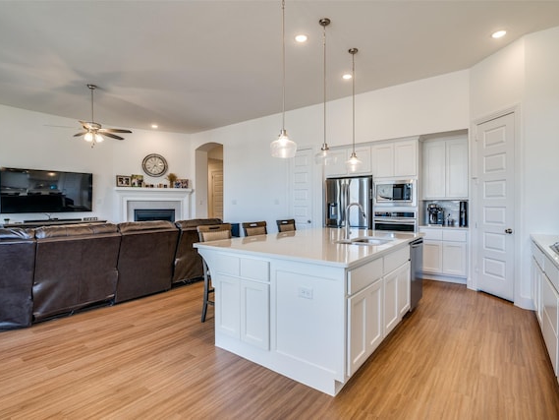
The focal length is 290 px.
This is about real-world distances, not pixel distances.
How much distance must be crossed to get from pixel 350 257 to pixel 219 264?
113cm

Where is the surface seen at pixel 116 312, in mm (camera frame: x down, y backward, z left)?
(1155, -3384, 1836)

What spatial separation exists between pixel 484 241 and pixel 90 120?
26.2ft

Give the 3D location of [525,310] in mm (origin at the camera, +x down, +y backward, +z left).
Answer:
(1132, -3144, -2778)

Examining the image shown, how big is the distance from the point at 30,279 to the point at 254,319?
236cm

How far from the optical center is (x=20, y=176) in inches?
233

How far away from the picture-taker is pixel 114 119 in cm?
672

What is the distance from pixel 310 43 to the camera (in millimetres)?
3440

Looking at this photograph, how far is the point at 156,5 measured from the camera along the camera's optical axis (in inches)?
111

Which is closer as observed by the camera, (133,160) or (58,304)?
(58,304)

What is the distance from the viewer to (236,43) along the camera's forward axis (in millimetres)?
3479

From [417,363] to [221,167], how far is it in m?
9.05

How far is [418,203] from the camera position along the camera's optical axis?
14.5ft

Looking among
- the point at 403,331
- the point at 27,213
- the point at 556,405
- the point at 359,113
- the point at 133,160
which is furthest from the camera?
the point at 133,160

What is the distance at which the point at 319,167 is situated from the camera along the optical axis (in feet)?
18.1

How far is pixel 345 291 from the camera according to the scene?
69.4 inches

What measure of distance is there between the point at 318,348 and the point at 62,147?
7091 millimetres

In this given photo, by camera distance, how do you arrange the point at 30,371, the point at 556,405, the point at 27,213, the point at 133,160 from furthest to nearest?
1. the point at 133,160
2. the point at 27,213
3. the point at 30,371
4. the point at 556,405

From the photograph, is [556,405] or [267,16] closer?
[556,405]

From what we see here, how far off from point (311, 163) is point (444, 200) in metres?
2.43

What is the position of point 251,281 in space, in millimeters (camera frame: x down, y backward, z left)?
(548, -2235, 213)

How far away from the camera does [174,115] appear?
6.36 metres

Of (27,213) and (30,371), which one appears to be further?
(27,213)
